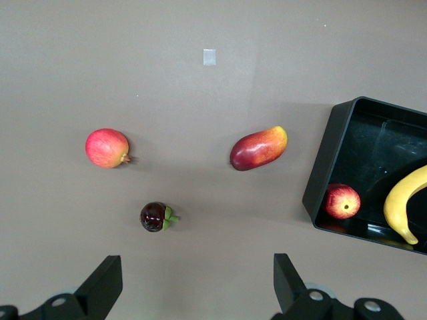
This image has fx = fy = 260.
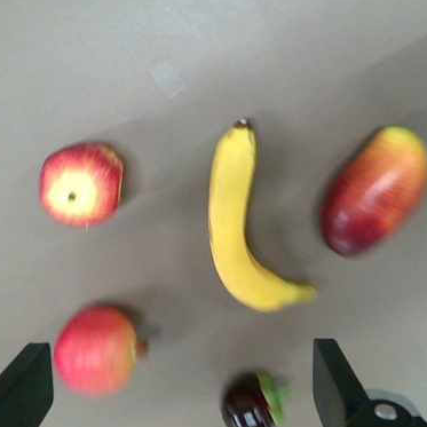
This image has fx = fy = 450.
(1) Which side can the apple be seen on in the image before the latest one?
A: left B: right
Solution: B: right
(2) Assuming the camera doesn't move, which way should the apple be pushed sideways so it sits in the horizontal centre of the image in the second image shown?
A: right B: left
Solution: A: right
